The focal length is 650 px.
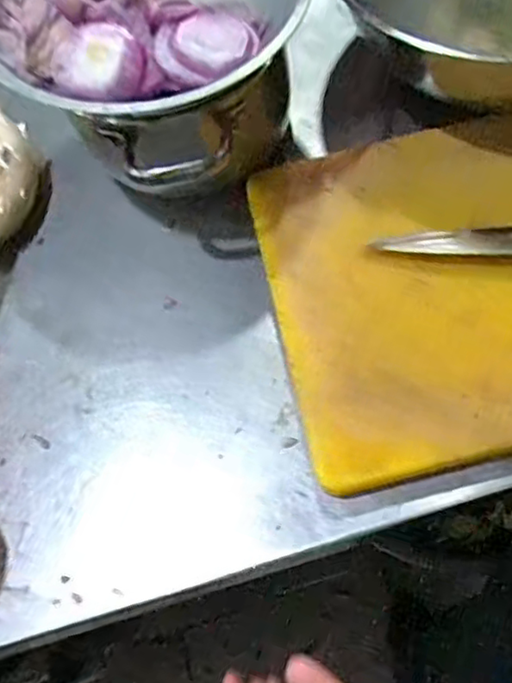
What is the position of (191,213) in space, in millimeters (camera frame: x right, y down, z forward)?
(-55, -115, 620)

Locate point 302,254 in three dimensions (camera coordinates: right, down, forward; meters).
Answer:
(0.043, -0.072, 0.560)

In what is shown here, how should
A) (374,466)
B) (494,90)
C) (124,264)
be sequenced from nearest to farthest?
(374,466) < (494,90) < (124,264)

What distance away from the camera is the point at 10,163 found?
2.094ft

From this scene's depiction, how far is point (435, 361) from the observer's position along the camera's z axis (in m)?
0.502

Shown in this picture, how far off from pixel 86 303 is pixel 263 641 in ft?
1.068

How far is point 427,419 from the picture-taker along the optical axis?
1.573 ft

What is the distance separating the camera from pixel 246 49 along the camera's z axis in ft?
1.598

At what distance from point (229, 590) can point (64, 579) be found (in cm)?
12.4

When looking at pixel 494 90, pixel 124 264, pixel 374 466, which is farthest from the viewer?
pixel 124 264

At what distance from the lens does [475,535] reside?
1.490ft

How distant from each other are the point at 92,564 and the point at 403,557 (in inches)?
9.14

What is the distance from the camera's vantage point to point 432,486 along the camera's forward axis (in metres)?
0.472

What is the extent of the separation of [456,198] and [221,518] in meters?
0.345

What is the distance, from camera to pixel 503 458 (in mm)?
471

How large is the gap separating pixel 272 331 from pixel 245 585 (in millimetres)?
204

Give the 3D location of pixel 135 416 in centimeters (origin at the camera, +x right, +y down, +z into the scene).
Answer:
(-9.5, 6.3, 54.8)

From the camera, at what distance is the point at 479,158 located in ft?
1.879

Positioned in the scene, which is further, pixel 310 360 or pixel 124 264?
pixel 124 264

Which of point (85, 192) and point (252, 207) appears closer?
point (252, 207)

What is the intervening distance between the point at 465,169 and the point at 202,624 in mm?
435

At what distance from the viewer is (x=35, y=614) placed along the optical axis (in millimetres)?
486

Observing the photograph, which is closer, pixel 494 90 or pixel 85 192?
pixel 494 90
